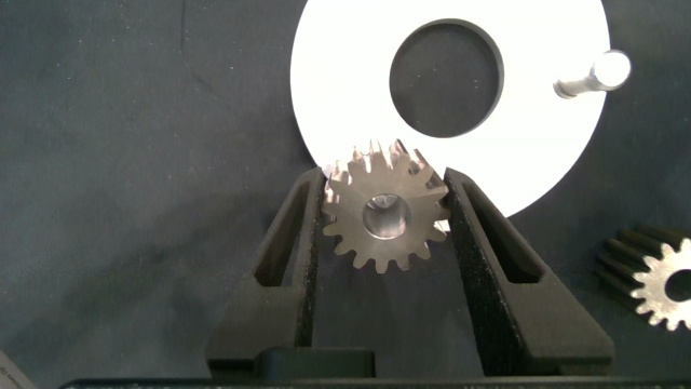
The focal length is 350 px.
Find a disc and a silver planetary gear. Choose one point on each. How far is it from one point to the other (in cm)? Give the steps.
Disc: pixel (346, 65), depth ≈ 15.5 cm
Silver planetary gear: pixel (384, 216), depth ≈ 11.9 cm
Gap in the image plane ≈ 6.6 cm
Depth gap = 15.5 − 11.9 = 3.6 cm
Total distance = √(gap in the image plane² + depth gap²) = √(6.6² + 3.6²) = 7.5 cm
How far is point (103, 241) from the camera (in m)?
0.187
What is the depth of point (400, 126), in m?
0.158
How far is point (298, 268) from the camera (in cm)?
8.0
